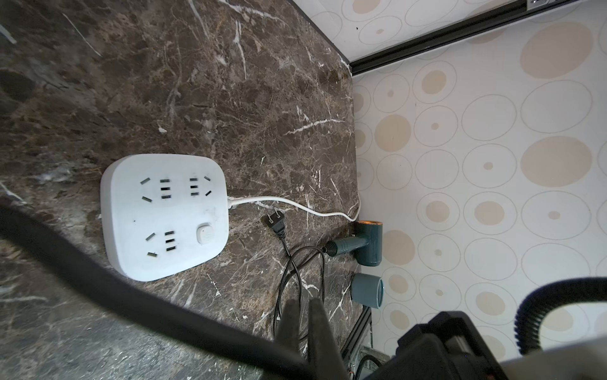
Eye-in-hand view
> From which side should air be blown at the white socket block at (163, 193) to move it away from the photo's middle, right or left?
Right
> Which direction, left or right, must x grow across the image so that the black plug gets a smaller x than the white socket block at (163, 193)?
Left
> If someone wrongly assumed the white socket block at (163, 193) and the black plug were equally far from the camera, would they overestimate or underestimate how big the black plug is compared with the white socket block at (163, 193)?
Underestimate
